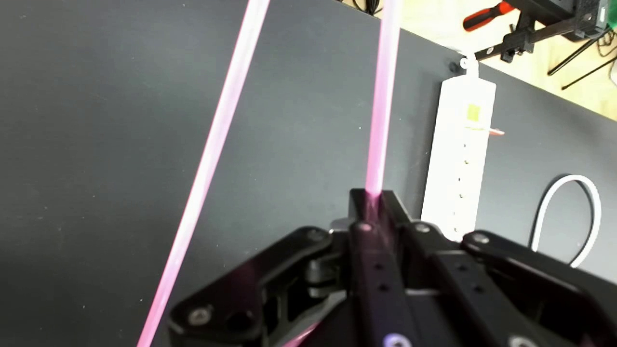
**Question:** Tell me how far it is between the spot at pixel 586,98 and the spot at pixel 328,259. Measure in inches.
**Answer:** 85.2in.

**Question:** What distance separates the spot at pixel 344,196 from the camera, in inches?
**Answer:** 15.8in.

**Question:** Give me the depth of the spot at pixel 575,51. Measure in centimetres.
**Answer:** 167.1cm.

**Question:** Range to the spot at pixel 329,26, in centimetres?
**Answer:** 38.3cm.

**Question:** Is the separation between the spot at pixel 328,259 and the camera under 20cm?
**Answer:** Yes.

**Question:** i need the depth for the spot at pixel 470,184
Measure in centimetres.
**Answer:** 43.6cm.

